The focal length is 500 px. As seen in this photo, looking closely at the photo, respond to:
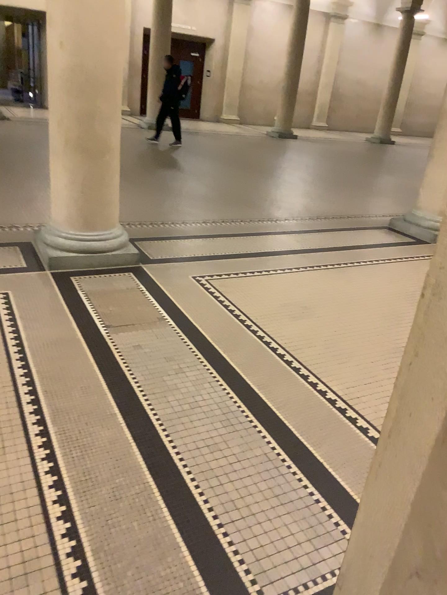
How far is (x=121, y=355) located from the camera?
9.16ft

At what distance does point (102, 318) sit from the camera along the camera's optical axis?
125 inches

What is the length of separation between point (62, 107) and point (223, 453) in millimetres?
2727

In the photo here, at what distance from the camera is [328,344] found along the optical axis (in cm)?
319

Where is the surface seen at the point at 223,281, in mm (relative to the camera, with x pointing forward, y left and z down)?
(4012, -7, -79)

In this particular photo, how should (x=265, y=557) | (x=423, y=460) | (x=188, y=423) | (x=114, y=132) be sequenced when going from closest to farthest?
(x=423, y=460), (x=265, y=557), (x=188, y=423), (x=114, y=132)

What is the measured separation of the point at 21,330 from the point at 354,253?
327 cm

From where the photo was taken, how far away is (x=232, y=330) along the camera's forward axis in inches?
128

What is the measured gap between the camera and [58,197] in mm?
3893

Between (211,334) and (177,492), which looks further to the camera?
(211,334)

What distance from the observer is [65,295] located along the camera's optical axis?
343cm

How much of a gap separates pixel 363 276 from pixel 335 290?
19.7 inches

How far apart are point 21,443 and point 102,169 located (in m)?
2.36

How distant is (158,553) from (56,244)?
2776mm

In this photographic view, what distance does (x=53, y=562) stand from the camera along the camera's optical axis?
5.24 ft

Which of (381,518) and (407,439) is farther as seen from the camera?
(381,518)

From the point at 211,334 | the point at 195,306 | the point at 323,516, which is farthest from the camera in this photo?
the point at 195,306

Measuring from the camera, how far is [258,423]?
238 centimetres

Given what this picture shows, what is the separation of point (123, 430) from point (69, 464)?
0.30 meters

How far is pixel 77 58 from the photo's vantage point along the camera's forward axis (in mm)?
3408

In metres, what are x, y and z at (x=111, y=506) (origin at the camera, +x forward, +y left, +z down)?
(1.82, 0.41, 0.79)

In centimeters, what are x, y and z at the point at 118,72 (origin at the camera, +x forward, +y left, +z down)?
(359, 75, -159)
